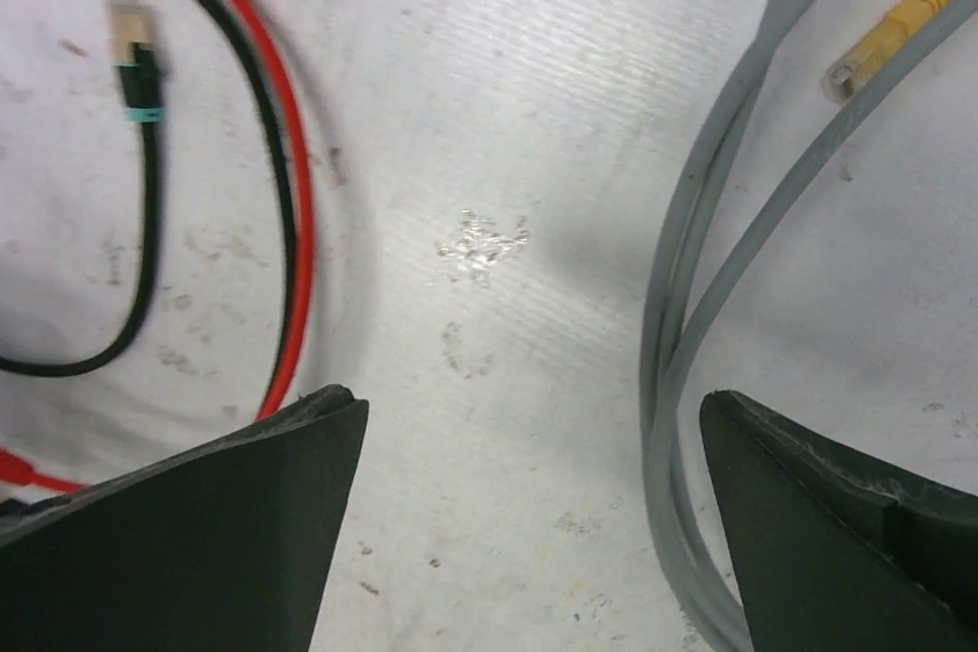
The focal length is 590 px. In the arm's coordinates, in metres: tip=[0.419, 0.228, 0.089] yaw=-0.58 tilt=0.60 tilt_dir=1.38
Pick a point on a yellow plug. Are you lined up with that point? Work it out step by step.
Yellow plug: at (852, 71)
Where the gripper would land if lowered straight down: (586, 308)
Offset right in the picture ≈ 0.080 m
Offset up in the picture ≈ 0.082 m
Picture right, in the arm's axes = (cos(yaw), sin(yaw)) = (cos(-0.58), sin(-0.58)) = (0.836, -0.548)
Picture up, in the arm's axes = (-sin(yaw), cos(yaw)) = (0.548, 0.836)
Move = offset right × picture right + offset up × picture up = 0.080 × (0.836, -0.548) + 0.082 × (0.548, 0.836) = (0.112, 0.025) m
Goal = tip + move = (0.419, 0.228) + (0.112, 0.025) = (0.531, 0.253) m
Distance to move = √(0.112² + 0.025²) = 0.115 m
Lined up (within 0.02 m)? 0.115 ≥ 0.02, so no
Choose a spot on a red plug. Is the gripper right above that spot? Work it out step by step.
Red plug: at (4, 462)
Where the gripper would land if lowered straight down: (586, 308)
Offset right in the picture ≈ -0.254 m
Offset up in the picture ≈ -0.076 m
Picture right, in the arm's axes = (cos(yaw), sin(yaw)) = (cos(-0.58), sin(-0.58)) = (0.836, -0.548)
Picture up, in the arm's axes = (-sin(yaw), cos(yaw)) = (0.548, 0.836)
Move = offset right × picture right + offset up × picture up = -0.254 × (0.836, -0.548) + (-0.076) × (0.548, 0.836) = (-0.254, 0.076) m
Goal = tip + move = (0.419, 0.228) + (-0.254, 0.076) = (0.165, 0.304) m
Distance to move = √((-0.254)² + 0.076²) = 0.265 m
Lined up (within 0.02 m)? 0.265 ≥ 0.02, so no
